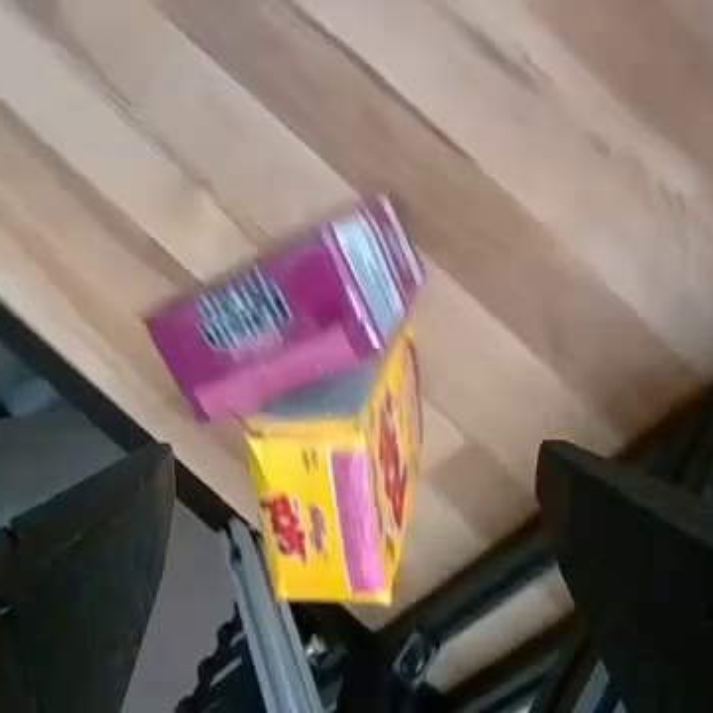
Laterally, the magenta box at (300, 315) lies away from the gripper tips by 1.1 cm to the left.
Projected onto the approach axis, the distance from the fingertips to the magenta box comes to 8.9 cm.
